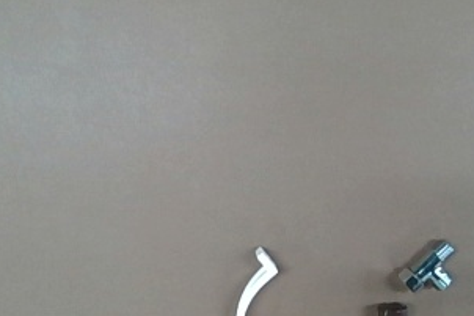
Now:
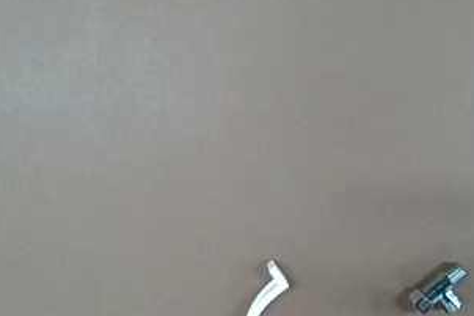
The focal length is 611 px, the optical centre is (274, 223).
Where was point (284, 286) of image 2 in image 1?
[274, 272]
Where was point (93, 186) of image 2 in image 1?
[79, 183]
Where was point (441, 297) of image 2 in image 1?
[431, 275]
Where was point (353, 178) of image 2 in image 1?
[336, 161]
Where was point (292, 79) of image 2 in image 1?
[270, 66]
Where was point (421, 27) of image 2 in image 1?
[394, 7]
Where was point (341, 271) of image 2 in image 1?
[330, 254]
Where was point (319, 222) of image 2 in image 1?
[305, 207]
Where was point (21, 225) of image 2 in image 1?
[10, 226]
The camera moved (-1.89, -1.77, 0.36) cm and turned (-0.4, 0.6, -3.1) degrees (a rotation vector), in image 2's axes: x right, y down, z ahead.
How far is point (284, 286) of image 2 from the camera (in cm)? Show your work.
Same point in image 1: (274, 272)
Lens distortion: small
Corrected for the turn = (274, 272) rotated by (0.4, -0.6, 3.1) degrees = (265, 267)
Disparity in x = 265 - 284 = -19 px
Pixels from centre = 265 - 274 = -9 px
Depth = (focal length * move right - pixels from centre * move ahead) / disparity = (611 * (-1.89) - (-9) * 0.36) / (-19) = (-1154.79 - (-3.24)) / (-19) = -1151.55 / (-19) = 60.6 cm
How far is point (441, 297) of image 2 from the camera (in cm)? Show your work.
Same point in image 1: (431, 275)
Lens distortion: small
Corrected for the turn = (431, 275) rotated by (0.4, -0.6, 3.1) degrees = (421, 279)
Disparity in x = 421 - 441 = -20 px
Pixels from centre = 421 - 274 = 147 px
Depth = (focal length * move right - pixels from centre * move ahead) / disparity = (611 * (-1.89) - 147 * 0.36) / (-20) = (-1154.79 - 52.92) / (-20) = -1207.71 / (-20) = 60.4 cm
